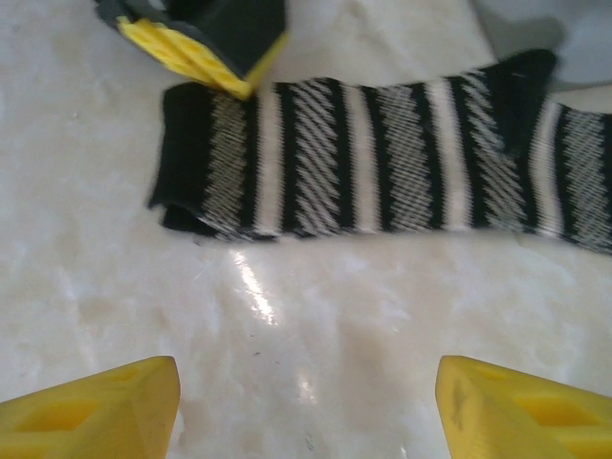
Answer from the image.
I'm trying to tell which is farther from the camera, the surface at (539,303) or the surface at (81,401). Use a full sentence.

Of the surface at (539,303) and the surface at (81,401), the camera is farther from the surface at (539,303).

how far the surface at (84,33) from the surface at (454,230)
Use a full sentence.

distance from the surface at (84,33) to the surface at (454,230) is roughly 0.228 m

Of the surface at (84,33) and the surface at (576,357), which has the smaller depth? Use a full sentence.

When the surface at (84,33) and the surface at (576,357) are compared by distance to the camera, the closer is the surface at (576,357).

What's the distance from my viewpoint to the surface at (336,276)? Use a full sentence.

The distance between the camera and the surface at (336,276) comes out to 0.179 m.

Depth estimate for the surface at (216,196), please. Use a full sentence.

The camera depth at the surface at (216,196) is 0.174 m.

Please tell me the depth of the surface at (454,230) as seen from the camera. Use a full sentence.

The camera is separated from the surface at (454,230) by 0.192 m.

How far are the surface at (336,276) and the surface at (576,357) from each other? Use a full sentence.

The direct distance between the surface at (336,276) and the surface at (576,357) works out to 0.122 m.

